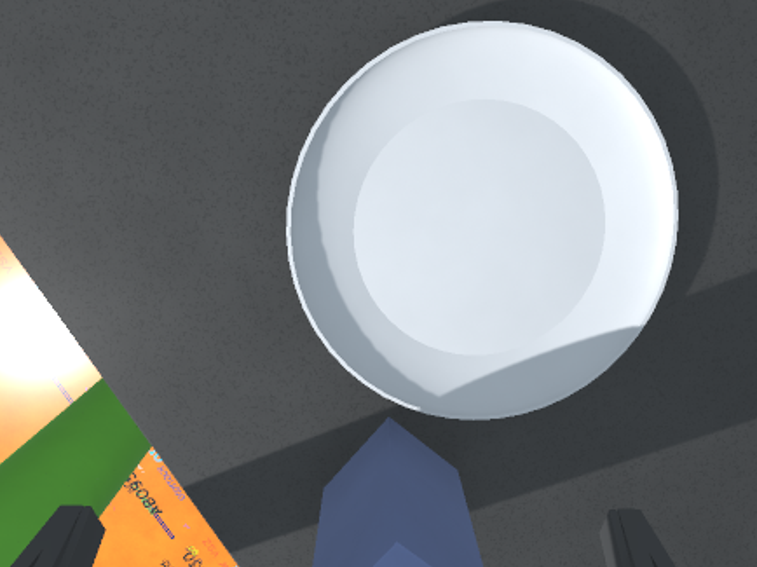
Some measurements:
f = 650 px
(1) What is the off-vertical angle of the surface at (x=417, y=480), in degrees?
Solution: 0
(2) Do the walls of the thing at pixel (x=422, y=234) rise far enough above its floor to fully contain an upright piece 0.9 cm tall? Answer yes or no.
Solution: yes
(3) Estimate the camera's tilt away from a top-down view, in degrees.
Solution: 11
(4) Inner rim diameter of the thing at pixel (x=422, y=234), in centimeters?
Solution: 20.0
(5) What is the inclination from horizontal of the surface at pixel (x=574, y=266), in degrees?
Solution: 0
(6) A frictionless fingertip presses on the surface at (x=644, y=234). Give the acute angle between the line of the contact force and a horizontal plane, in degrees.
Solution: 69
